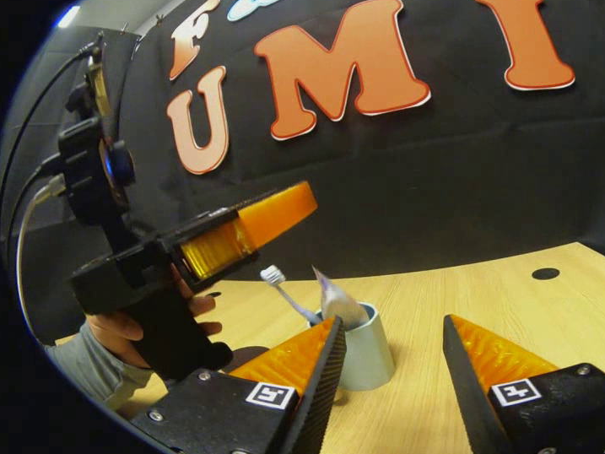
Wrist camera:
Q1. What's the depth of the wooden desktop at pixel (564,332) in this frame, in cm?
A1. 18.7

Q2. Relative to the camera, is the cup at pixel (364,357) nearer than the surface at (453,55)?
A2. yes

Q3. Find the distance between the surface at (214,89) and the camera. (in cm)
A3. 63.7

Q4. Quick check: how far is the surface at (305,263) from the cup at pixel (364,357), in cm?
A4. 49.8

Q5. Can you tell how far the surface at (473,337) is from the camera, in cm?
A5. 10.1

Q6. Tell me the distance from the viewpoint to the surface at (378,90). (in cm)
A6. 46.0

